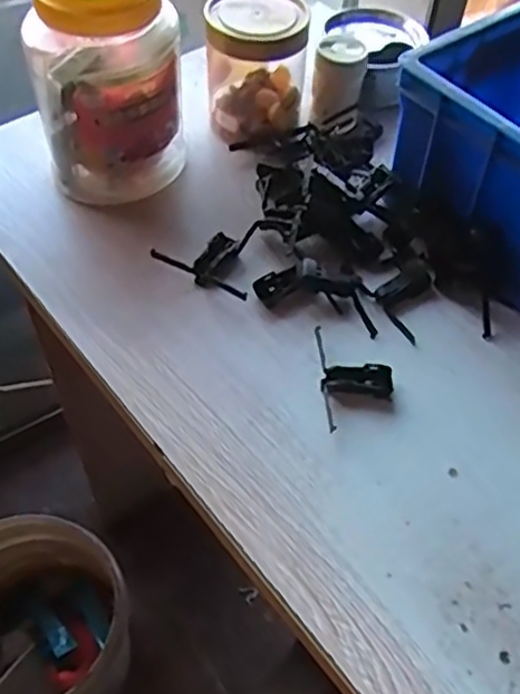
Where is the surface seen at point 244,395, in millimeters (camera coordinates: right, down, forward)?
(-10, 34, 479)

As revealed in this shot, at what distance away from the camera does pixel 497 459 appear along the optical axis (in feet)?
1.487

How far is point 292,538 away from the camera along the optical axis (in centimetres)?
41.7

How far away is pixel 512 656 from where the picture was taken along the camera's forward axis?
379 mm

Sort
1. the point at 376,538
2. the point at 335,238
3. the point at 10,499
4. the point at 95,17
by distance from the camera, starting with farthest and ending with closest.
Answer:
the point at 10,499 > the point at 335,238 > the point at 95,17 > the point at 376,538

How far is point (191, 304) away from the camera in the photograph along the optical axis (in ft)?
1.741

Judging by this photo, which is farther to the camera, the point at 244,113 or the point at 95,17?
the point at 244,113

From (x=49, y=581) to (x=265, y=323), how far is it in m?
0.747

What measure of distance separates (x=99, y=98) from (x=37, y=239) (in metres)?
0.120

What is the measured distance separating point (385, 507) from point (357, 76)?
0.391 m

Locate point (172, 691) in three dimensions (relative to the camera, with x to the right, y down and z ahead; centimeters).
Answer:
(-13.4, 52.6, 104.6)

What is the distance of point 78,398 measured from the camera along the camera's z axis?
1.256m

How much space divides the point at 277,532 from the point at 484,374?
191mm

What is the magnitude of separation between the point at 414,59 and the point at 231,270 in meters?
0.199

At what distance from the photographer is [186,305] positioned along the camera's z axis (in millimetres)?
529

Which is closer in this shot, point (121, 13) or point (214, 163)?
point (121, 13)

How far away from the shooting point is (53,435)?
4.134 ft

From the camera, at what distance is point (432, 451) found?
1.493 ft

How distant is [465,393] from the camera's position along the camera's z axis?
482 mm

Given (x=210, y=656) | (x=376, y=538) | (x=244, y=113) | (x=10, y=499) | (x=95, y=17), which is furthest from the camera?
(x=10, y=499)

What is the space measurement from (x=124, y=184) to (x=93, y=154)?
4.3 centimetres

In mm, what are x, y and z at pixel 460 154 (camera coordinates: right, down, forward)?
(143, -137, 500)

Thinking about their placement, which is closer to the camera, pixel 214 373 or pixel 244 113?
pixel 214 373
